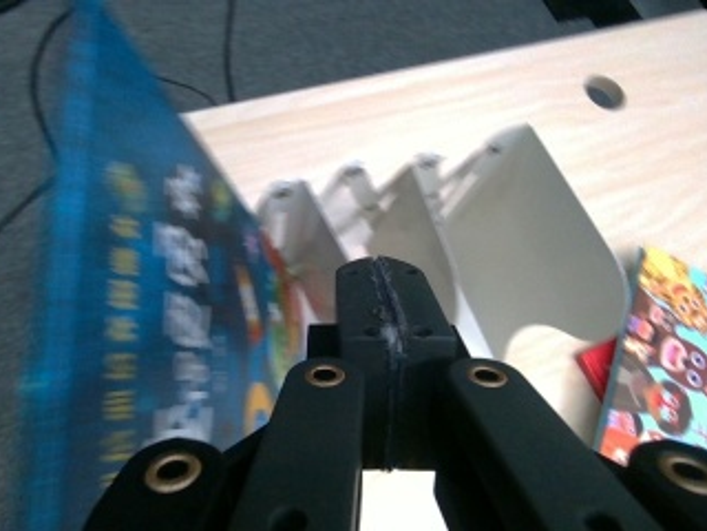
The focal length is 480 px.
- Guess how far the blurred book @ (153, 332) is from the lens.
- 118 mm
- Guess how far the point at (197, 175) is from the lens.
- 174 mm
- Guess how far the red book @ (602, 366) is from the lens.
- 425 mm
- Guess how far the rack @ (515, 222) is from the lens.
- 337 mm
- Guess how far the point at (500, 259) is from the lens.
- 367 mm
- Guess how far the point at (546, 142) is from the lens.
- 521 mm
